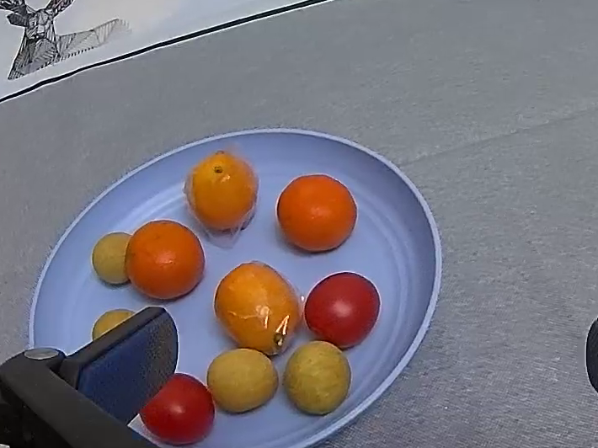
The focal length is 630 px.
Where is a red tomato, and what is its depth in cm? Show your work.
Pixel: (339, 309)
Edge pixels: (310, 292), (374, 324)
Size in the image = sqrt((374 - 310)^2 + (324 - 292)^2) = 72 px
True size ≈ 2.9 cm
Distance = focal length * true size / size in the image = 630 * 2.9 / 72 = 25.4 cm
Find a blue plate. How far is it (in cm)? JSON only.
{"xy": [395, 241], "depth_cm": 29.0}
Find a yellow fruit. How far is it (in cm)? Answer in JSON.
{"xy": [241, 377], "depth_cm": 22.8}
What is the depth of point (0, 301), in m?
0.302
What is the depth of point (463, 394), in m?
0.232
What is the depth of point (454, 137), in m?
0.356
